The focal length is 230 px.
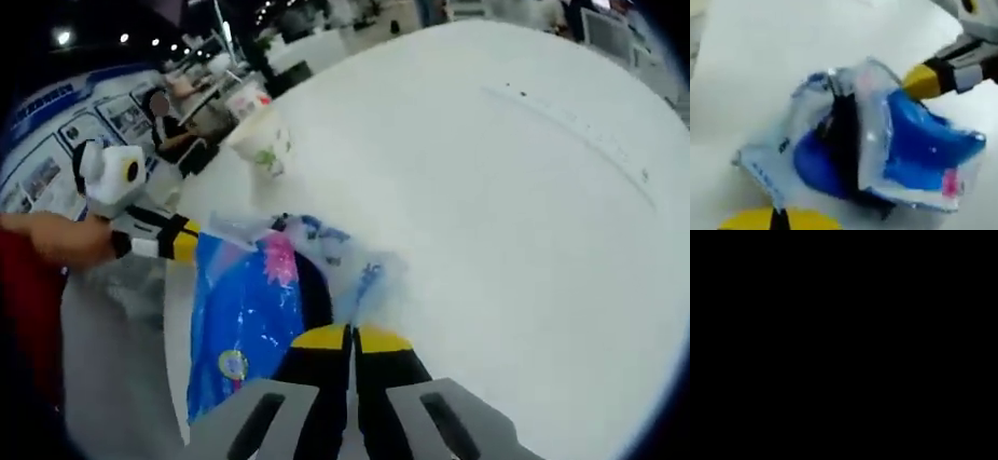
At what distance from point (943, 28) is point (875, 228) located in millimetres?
898

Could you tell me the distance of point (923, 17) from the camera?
0.723 metres

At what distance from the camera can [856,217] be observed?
16.2 centimetres

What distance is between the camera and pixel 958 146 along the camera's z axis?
17.4cm

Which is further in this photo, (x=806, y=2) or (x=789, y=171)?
(x=806, y=2)

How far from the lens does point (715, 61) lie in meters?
0.173

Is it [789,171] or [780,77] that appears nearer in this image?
[789,171]

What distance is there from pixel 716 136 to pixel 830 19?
0.256 metres

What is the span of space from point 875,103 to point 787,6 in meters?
0.220

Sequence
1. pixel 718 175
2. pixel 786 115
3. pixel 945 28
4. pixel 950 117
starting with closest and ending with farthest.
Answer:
pixel 718 175
pixel 786 115
pixel 950 117
pixel 945 28

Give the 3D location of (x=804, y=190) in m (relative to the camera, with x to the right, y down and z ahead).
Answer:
(-0.025, 0.052, 0.149)

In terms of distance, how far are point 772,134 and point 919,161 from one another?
0.114m

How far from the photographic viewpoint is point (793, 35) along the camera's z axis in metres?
0.252

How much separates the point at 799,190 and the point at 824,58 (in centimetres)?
15.9

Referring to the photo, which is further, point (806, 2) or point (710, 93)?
point (806, 2)

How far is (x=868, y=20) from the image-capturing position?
0.403 meters

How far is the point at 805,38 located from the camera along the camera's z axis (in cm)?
26.2

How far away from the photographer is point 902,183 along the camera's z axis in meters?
0.157

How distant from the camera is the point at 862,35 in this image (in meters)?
0.351

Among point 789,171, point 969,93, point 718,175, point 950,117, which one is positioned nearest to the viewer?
point 718,175

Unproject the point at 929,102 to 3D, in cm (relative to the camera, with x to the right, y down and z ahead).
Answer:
(13.6, -1.8, 34.1)

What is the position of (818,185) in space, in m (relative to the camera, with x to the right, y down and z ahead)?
(-0.016, 0.049, 0.153)

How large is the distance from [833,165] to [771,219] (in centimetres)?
7.0
